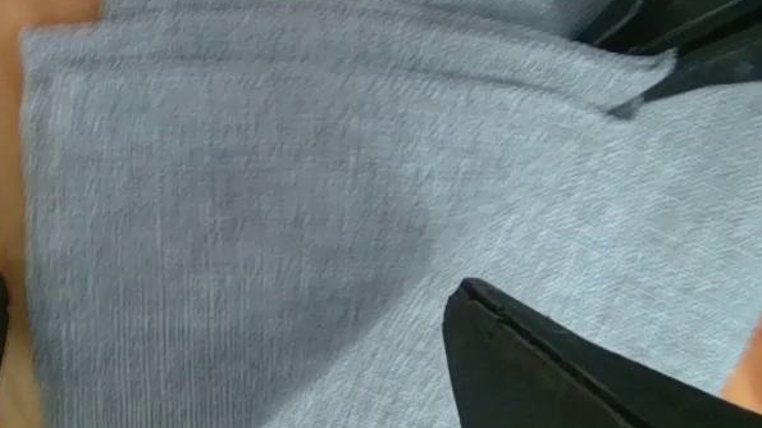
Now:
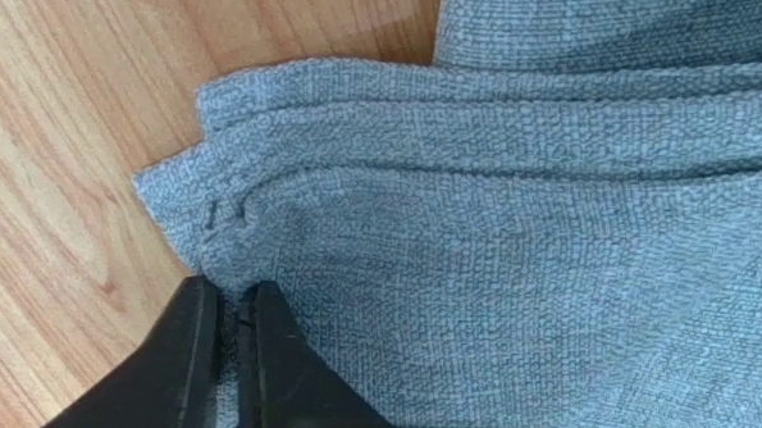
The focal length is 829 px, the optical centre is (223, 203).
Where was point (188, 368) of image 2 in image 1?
on the gripper
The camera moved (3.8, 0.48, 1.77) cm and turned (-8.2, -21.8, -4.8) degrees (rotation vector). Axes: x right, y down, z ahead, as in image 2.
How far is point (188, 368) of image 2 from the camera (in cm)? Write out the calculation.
Match in image 1: it moves with the camera, so can't triangulate
Estimated depth ≈ 10.3 cm
